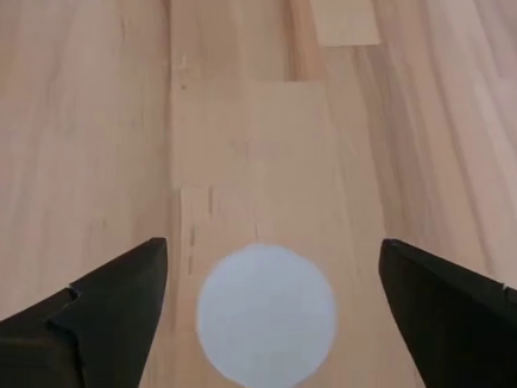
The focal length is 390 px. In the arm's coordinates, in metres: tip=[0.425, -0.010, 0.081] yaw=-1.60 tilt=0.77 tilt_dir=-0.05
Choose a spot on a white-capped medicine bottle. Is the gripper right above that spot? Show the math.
White-capped medicine bottle: at (264, 315)
Going straight down, the gripper lands at: (273, 269)
Gap right in the image ≈ -0.003 m
Gap up in the image ≈ -0.015 m
Image right, in the arm's axes = (cos(yaw), sin(yaw)) = (cos(-1.60), sin(-1.60)) = (-0.029, -1.000)
Image up, in the arm's axes = (-sin(yaw), cos(yaw)) = (1.000, -0.029)
Move = gap right × image right + gap up × image up = -0.003 × (-0.029, -1.000) + (-0.015) × (1.000, -0.029) = (-0.015, 0.003) m
Goal = tip + move = (0.425, -0.010) + (-0.015, 0.003) = (0.410, -0.007) m
Distance to move = √((-0.015)² + 0.003²) = 0.015 m
Lined up (within 0.02 m)? 0.015 < 0.02, so yes
